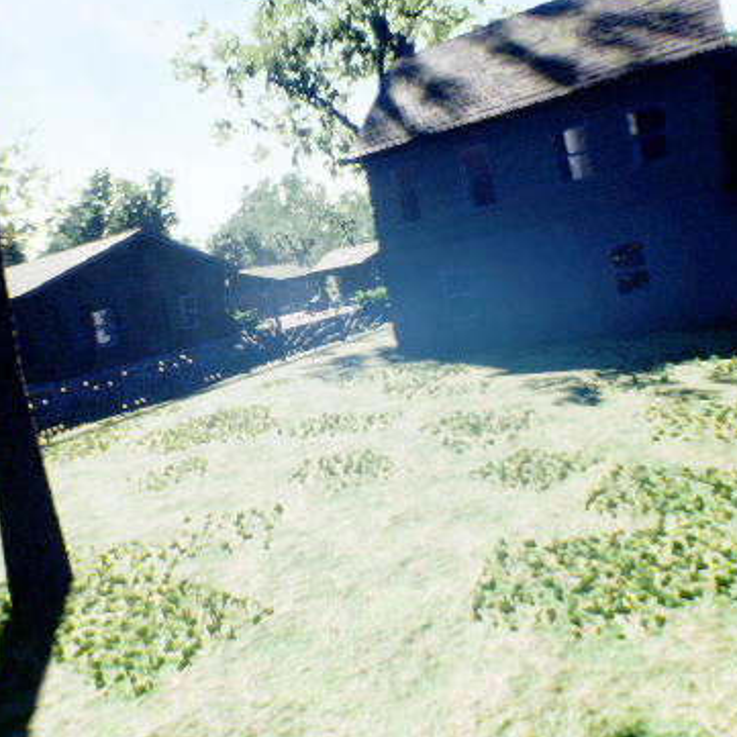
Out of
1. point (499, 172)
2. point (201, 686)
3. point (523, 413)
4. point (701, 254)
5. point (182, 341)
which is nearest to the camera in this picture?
point (201, 686)

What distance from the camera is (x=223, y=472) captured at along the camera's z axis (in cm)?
1156

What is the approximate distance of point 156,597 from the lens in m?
7.06

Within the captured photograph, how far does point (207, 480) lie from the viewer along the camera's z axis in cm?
1121

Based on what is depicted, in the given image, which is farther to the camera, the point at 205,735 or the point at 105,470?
the point at 105,470

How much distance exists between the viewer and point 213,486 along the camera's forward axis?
1079 centimetres

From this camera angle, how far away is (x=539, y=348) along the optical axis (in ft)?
62.4

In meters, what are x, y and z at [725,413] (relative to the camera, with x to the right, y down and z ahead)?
(5.18, 0.58, 10.27)

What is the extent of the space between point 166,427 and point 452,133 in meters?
12.2

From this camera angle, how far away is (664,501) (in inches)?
291

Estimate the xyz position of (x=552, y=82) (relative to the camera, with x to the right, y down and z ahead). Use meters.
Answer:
(5.36, -8.47, 19.01)

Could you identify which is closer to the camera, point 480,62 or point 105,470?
point 105,470

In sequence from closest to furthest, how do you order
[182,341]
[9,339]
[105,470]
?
[9,339]
[105,470]
[182,341]

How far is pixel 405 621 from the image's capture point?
232 inches

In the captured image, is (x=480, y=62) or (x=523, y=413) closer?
(x=523, y=413)

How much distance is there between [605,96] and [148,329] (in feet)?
65.7

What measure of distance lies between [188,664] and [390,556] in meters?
2.36

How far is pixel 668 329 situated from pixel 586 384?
643cm

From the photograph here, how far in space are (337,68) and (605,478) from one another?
37.8 meters

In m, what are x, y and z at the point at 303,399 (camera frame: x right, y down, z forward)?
(-1.81, 0.74, 17.60)

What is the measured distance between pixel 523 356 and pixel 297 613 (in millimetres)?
13306

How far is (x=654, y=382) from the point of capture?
12.9 m

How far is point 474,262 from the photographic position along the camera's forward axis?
2085 cm
